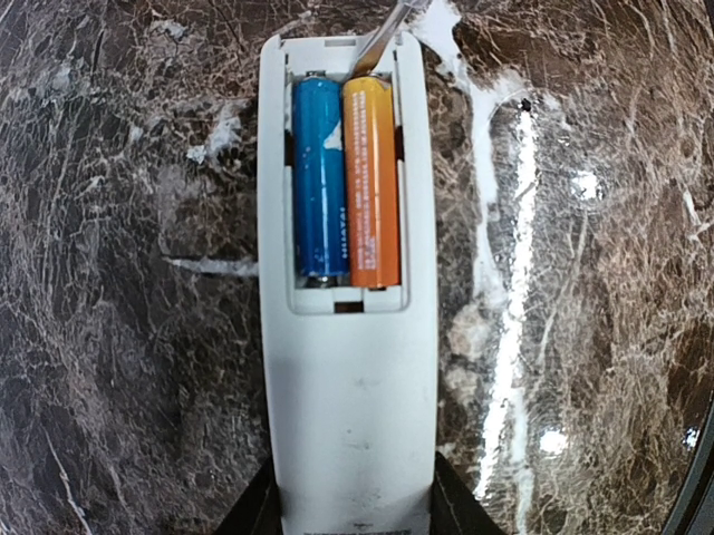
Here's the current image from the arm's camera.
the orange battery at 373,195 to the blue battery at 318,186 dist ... 1.1 centimetres
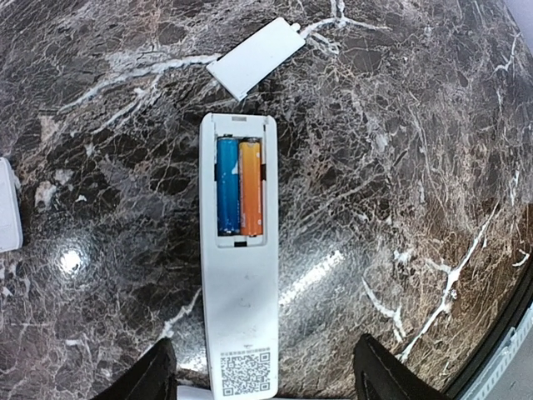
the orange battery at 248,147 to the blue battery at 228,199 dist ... 2.5 centimetres
